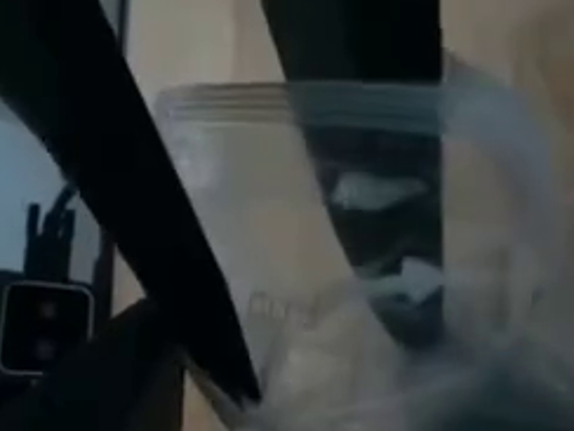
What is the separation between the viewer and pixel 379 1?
3.24 inches

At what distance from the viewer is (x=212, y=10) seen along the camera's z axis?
32.1 cm

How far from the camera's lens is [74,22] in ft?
0.237

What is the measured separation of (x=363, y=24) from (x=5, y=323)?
0.993 feet

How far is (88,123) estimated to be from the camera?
0.245 ft

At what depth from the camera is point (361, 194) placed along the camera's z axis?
0.295ft

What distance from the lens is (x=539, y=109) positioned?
16.9 centimetres

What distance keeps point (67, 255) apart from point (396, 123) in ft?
1.014

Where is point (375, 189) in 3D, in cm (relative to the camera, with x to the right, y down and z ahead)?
(1.0, -0.3, 8.9)

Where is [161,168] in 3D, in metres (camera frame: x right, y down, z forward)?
(-0.013, -0.005, 0.078)

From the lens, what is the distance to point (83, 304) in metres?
0.359

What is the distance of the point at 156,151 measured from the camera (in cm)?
7.7

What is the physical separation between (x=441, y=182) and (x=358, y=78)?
0.049 ft

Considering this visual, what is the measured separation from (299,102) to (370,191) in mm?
13

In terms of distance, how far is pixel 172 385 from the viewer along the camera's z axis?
8.7 centimetres

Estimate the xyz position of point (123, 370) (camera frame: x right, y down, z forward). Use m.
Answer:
(-0.016, 0.015, 0.074)

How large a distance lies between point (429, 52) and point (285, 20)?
0.082 ft
